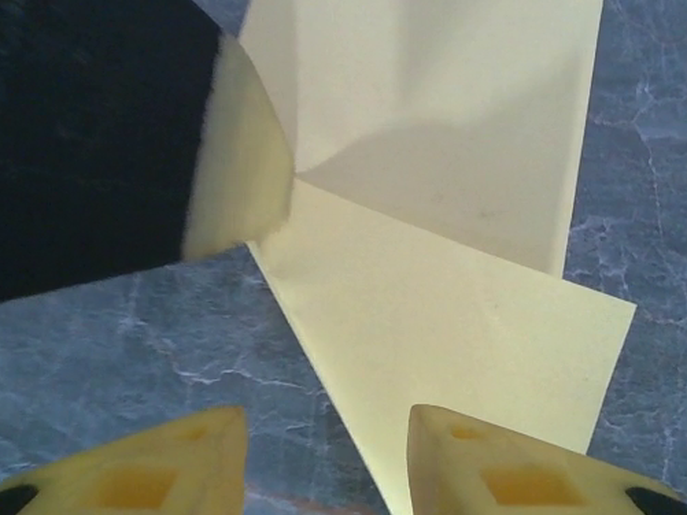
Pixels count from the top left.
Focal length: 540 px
* **Own-frame vertical TCP shift toward the paper @ column 420, row 40:** up
* **the paper @ column 420, row 40 forward separation from fingertips along the gripper's axis:** 10.7 centimetres
* **the paper @ column 420, row 40 side relative to gripper (left/right):** right
